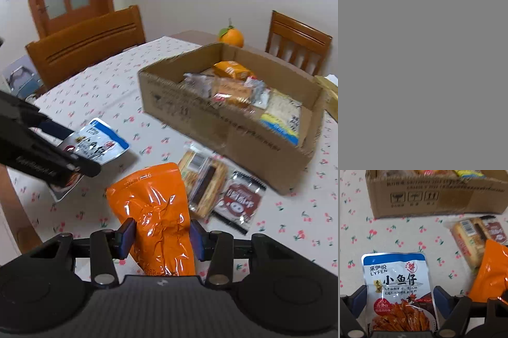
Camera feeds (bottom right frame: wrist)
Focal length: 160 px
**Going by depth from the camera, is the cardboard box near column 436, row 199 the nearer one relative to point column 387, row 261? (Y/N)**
N

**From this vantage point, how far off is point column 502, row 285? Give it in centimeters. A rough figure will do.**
about 15 centimeters

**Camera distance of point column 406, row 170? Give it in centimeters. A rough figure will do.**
about 25 centimeters

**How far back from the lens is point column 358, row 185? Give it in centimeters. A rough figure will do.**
about 26 centimeters

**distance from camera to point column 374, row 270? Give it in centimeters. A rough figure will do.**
about 16 centimeters

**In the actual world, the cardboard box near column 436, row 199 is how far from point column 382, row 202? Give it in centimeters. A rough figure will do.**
about 8 centimeters

